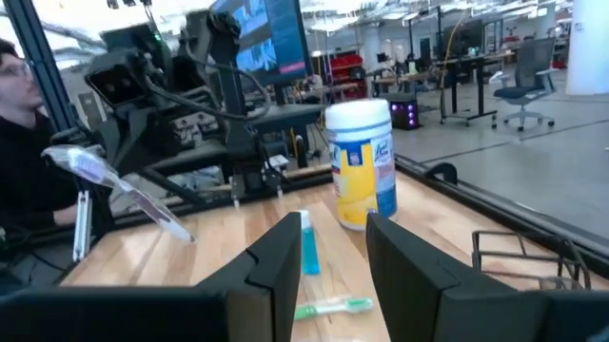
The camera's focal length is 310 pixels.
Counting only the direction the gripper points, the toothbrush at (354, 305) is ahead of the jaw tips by 19 cm.
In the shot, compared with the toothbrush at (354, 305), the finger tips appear higher.
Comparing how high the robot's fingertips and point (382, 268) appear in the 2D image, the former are higher.
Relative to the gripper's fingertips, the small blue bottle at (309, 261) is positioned 0 cm to the left, 22 cm down and 27 cm forward.
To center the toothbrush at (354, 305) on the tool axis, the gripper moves 5 cm to the right and 22 cm down.
